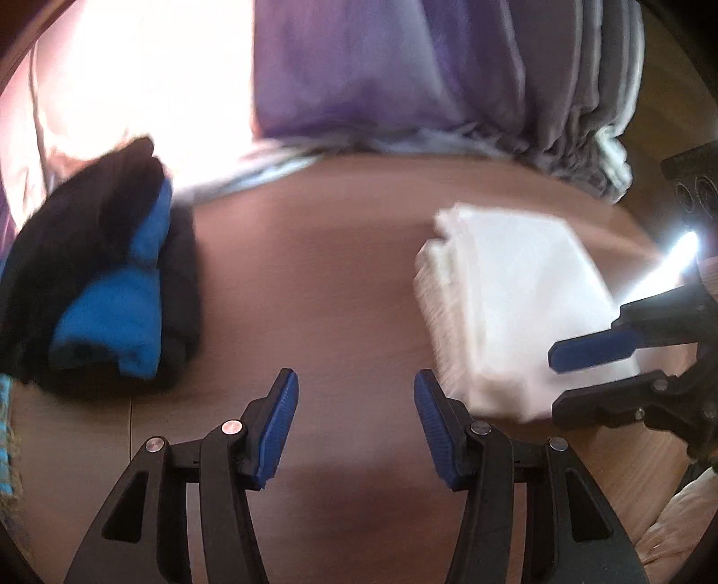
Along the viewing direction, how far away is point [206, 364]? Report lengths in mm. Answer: 179 millimetres.
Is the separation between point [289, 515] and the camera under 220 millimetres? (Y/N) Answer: Y.
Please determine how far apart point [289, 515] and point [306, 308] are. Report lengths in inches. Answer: 5.9 inches.
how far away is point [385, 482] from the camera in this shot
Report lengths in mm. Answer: 134 millimetres.
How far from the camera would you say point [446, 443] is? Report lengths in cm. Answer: 7.0 centimetres.
